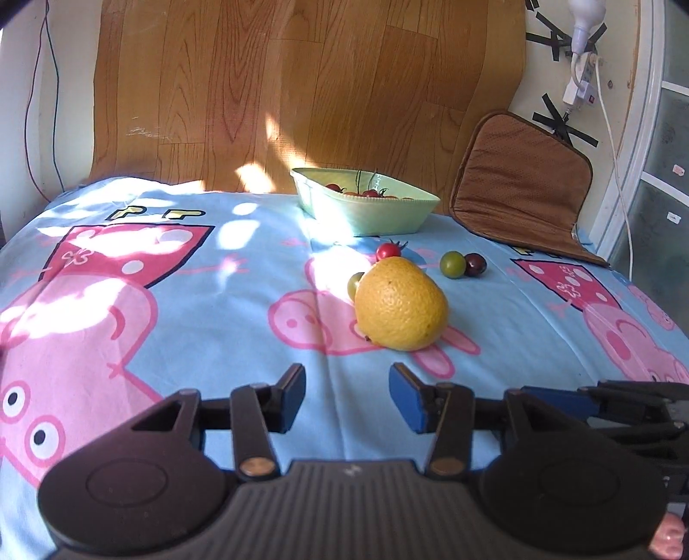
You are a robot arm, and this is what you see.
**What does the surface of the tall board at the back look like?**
It has a brown wood-grain pattern that looks like planks.

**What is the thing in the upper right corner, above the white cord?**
A white light bulb

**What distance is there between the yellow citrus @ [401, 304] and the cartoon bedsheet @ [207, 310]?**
The distance is about 0.140 metres.

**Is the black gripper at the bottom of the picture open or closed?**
The gripper is open, with a gap between its two fingers.

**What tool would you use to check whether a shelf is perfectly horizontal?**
A spirit level

